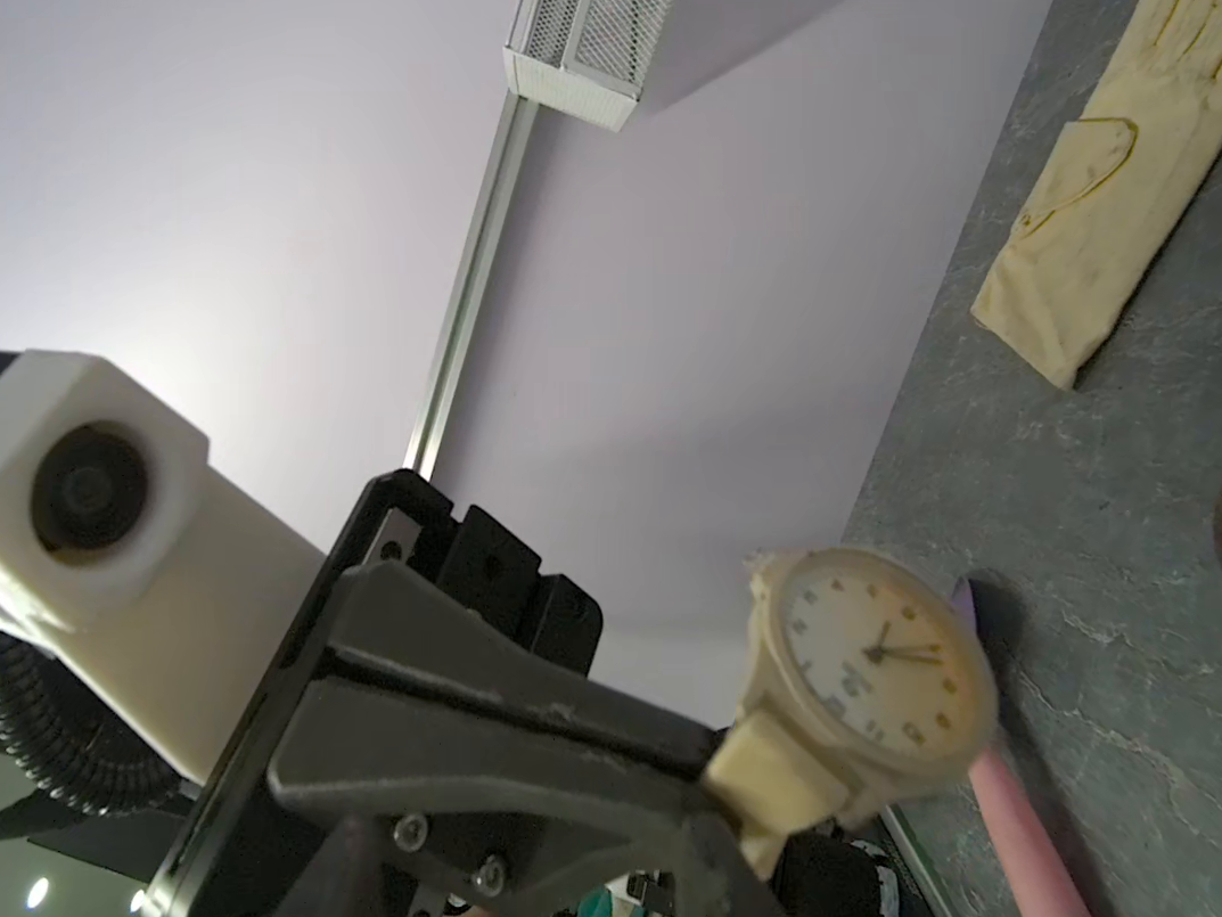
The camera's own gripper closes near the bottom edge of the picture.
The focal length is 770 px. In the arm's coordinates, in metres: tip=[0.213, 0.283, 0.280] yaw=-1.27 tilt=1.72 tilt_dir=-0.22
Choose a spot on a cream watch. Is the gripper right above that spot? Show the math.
Cream watch: at (872, 671)
Spot straight below the gripper: right of the picture
Gap right in the picture ≈ 0.034 m (measured in the arm's xy plane; from this camera angle, the point appears left of the landing spot)
Gap up in the picture ≈ 0.004 m
Picture right, in the arm's axes = (cos(yaw), sin(yaw)) = (cos(-1.27), sin(-1.27)) = (0.296, -0.955)
Picture up, in the arm's axes = (-sin(yaw), cos(yaw)) = (0.955, 0.296)
Move = gap right * picture right + gap up * picture up = 0.034 * (0.296, -0.955) + 0.004 * (0.955, 0.296) = (0.014, -0.031) m
New position = tip + move = (0.213, 0.283) + (0.014, -0.031) = (0.227, 0.252) m
Length of the move = sqrt(0.014^2 + (-0.031)^2) = 0.034 m
Lined up (within 0.02 m)? 0.034 >= 0.02, so no
